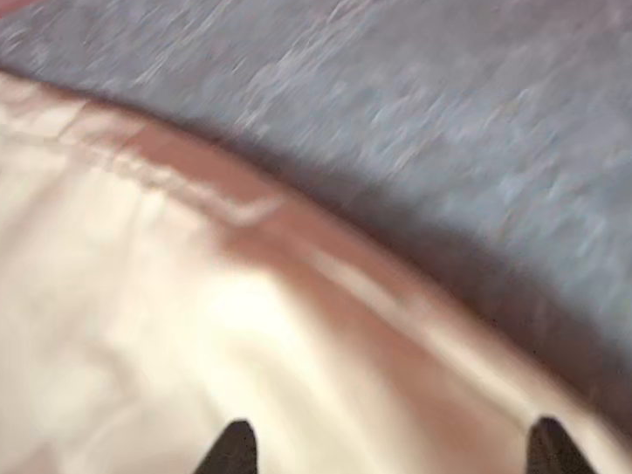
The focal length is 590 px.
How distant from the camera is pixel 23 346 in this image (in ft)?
1.11

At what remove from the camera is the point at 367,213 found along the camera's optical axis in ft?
0.73

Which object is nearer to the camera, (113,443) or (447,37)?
(447,37)

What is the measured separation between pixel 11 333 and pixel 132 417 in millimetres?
101

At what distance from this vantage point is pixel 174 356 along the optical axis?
26.8 cm

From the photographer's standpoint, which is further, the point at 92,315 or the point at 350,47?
the point at 92,315

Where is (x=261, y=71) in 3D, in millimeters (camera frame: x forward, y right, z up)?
(248, -23, 67)

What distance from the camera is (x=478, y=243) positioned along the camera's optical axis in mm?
199

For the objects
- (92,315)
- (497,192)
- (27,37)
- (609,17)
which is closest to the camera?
(609,17)

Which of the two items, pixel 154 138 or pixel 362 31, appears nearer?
pixel 362 31

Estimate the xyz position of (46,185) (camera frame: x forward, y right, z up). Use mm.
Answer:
(320, -136, 28)

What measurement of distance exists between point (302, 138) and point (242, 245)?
0.05m

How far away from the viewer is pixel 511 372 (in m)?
0.18

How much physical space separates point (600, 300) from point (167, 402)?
0.18m

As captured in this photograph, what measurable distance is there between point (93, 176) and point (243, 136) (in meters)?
0.08

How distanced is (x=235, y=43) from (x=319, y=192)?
0.08 metres

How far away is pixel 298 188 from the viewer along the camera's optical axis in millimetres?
240

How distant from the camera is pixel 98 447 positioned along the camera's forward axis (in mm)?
301

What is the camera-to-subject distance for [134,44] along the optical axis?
29.0 cm

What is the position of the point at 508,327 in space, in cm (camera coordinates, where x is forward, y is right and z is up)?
(19.5, 6.4, -2.7)

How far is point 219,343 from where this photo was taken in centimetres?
24.0

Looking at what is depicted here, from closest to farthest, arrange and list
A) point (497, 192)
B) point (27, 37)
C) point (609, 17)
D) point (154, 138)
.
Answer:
point (609, 17)
point (497, 192)
point (154, 138)
point (27, 37)

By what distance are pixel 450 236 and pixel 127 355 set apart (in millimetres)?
162
